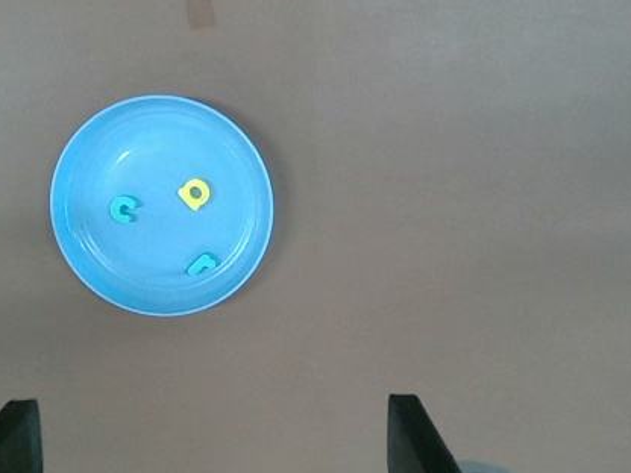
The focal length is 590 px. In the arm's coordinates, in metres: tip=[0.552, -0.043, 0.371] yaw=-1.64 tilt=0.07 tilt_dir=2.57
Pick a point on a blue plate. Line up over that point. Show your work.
Blue plate: at (161, 185)
Spot straight below the gripper: (258, 195)
Offset right in the picture ≈ -0.088 m
Offset up in the picture ≈ 0.009 m
Picture right, in the arm's axes = (cos(yaw), sin(yaw)) = (cos(-1.64), sin(-1.64)) = (-0.069, -0.998)
Picture up, in the arm's axes = (-sin(yaw), cos(yaw)) = (0.998, -0.069)
Move = offset right × picture right + offset up × picture up = -0.088 × (-0.069, -0.998) + 0.009 × (0.998, -0.069) = (0.015, 0.087) m
New position = tip + move = (0.552, -0.043) + (0.015, 0.087) = (0.567, 0.044) m
Distance to move = √(0.015² + 0.087²) = 0.088 m
Already lined up (within 0.02 m)? 0.088 ≥ 0.02, so no
